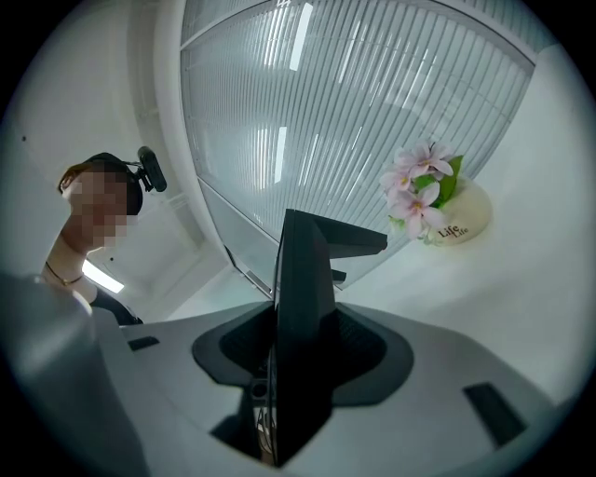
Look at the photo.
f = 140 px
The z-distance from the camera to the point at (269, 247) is 37 inches.
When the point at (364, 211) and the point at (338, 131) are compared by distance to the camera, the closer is the point at (338, 131).
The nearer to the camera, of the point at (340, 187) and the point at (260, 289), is the point at (340, 187).
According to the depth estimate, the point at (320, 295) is 4 inches from the camera.
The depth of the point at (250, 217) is 35 inches.
